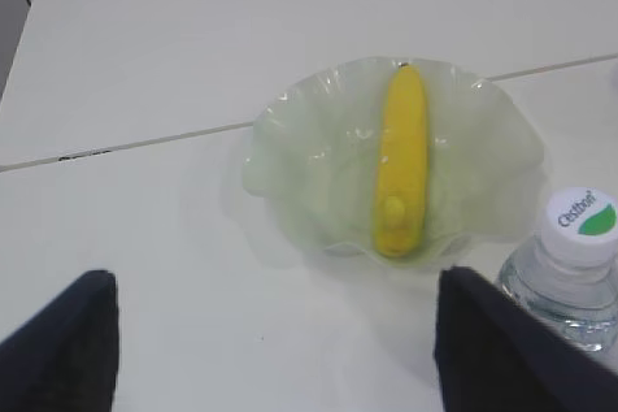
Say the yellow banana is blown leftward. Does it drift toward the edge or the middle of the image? the middle
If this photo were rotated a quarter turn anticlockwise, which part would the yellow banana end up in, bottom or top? top
